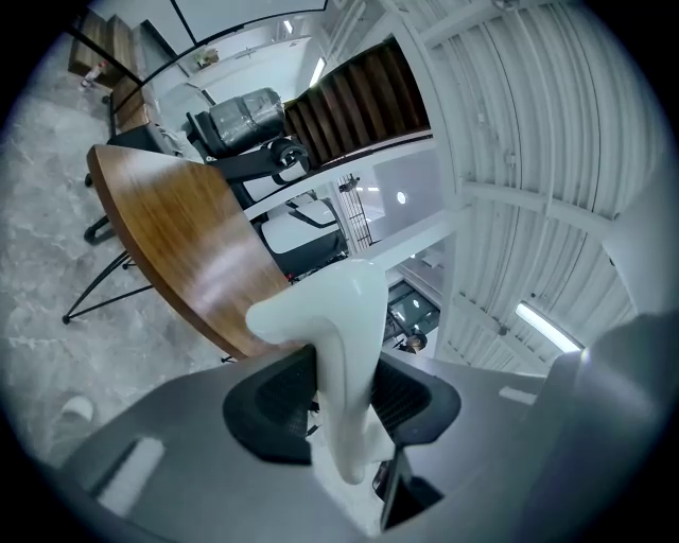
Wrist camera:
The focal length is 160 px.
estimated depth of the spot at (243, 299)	0.37 m
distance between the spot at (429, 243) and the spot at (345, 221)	5.48 m
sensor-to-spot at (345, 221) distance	6.71 m
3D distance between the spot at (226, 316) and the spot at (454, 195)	2.14 m
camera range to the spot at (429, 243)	1.59 m
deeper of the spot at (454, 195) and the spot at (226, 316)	the spot at (454, 195)
